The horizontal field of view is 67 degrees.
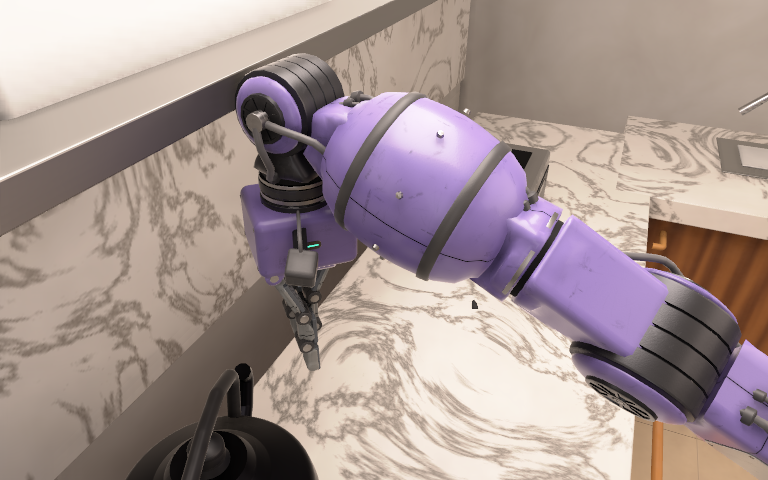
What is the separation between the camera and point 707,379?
0.400 meters

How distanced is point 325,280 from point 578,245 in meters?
1.694

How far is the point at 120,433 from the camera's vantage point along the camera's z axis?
4.030 ft

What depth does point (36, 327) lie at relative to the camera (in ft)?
2.619

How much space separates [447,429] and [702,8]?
8.060 feet

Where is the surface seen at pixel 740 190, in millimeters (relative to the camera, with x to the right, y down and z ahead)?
(1052, -146, 1722)

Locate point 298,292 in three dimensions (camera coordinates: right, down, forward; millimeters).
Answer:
(-86, 53, 585)

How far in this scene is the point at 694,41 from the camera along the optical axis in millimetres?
2649

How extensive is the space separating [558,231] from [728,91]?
9.188 ft

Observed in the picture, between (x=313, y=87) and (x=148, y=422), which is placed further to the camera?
(x=148, y=422)

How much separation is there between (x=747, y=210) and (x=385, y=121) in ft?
5.190

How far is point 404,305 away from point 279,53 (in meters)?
0.804

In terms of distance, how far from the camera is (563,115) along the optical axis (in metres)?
3.041

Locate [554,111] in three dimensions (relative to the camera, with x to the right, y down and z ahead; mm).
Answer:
(890, -671, 3049)

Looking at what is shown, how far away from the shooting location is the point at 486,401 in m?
1.027

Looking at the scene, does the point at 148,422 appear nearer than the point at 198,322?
No

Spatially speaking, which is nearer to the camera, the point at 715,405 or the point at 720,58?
the point at 715,405

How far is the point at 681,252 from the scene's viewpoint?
179.3 centimetres

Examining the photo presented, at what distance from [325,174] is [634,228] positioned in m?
1.309

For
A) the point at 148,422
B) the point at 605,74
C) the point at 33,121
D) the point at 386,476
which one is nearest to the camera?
the point at 33,121

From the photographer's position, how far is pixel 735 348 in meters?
0.438

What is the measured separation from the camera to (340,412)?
3.292 ft

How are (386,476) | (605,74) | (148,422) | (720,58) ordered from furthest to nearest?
(605,74) > (720,58) > (148,422) > (386,476)
